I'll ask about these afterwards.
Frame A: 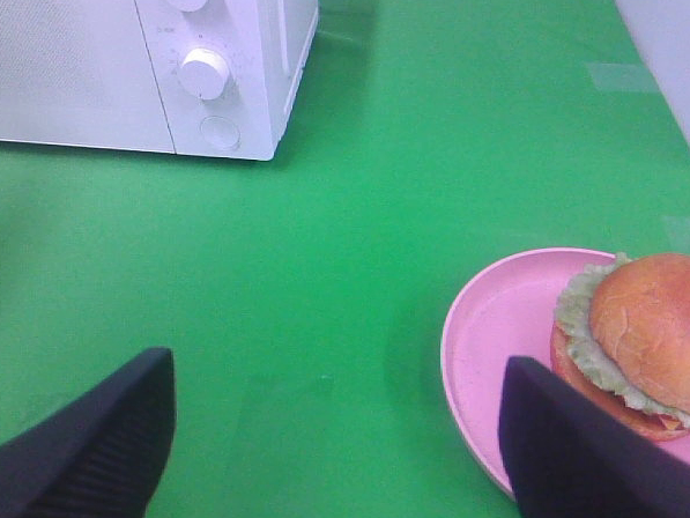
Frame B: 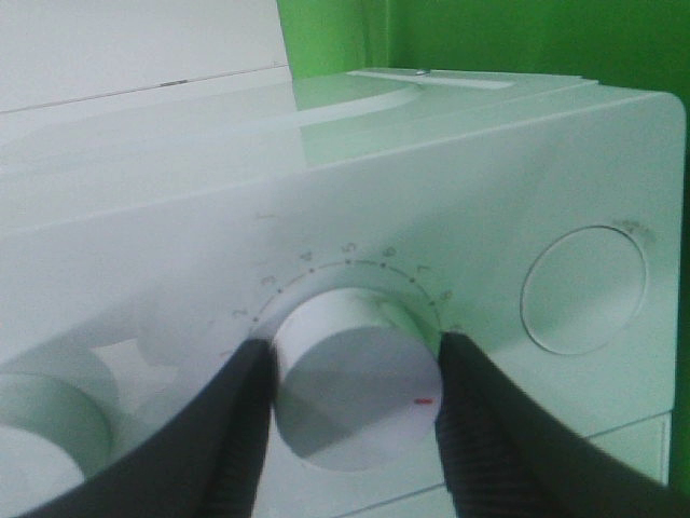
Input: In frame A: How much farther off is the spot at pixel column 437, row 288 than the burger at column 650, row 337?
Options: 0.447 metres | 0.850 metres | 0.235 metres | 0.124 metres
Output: 0.124 metres
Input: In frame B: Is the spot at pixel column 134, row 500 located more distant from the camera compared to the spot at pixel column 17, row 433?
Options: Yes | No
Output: No
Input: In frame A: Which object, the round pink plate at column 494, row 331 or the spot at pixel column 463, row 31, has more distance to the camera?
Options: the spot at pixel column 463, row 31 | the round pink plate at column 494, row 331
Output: the spot at pixel column 463, row 31
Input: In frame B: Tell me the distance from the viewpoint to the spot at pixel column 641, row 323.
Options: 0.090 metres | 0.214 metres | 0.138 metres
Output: 0.138 metres
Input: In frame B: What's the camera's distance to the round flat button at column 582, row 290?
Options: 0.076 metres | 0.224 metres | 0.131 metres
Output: 0.131 metres
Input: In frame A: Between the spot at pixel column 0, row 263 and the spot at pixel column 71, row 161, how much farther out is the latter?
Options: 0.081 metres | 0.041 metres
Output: 0.081 metres
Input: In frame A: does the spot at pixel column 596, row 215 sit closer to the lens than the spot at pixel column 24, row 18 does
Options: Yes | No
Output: No
